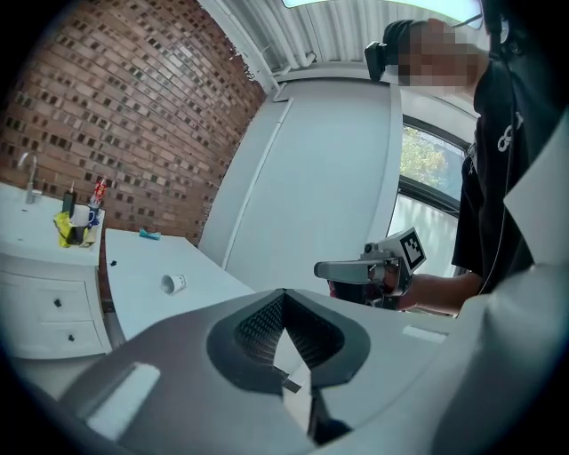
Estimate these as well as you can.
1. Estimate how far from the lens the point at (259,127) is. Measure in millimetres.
The point at (259,127) sits about 1158 millimetres away.
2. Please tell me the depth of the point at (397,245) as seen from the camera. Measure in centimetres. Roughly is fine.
I'd estimate 17 centimetres.
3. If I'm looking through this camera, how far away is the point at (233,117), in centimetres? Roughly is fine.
I'd say 102 centimetres.
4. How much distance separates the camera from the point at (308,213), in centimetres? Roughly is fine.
The camera is 86 centimetres from the point at (308,213).
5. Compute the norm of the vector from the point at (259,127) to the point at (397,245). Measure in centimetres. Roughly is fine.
Estimated: 148 centimetres.
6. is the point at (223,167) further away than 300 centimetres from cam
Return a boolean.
False
